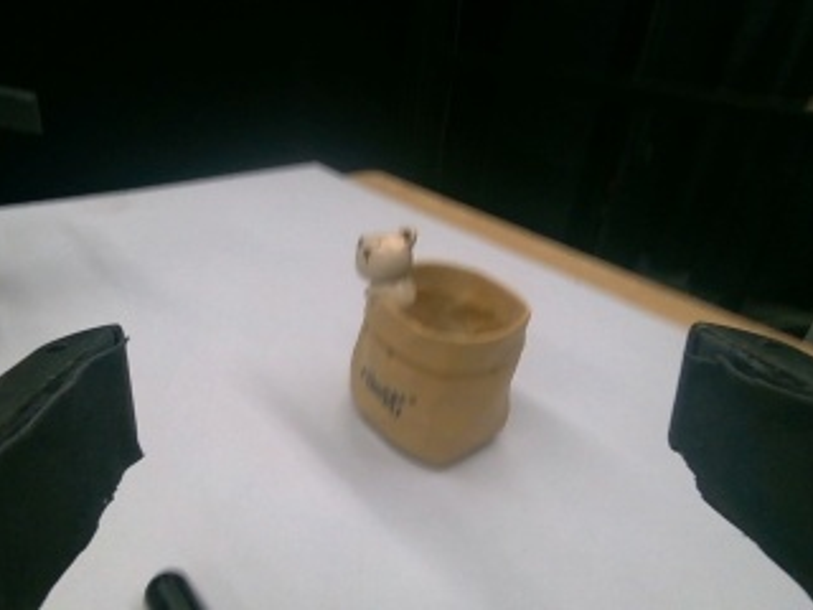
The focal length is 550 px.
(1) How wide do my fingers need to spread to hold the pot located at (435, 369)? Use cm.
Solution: approximately 8.0 cm
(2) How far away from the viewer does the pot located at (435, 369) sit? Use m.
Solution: approximately 0.242 m
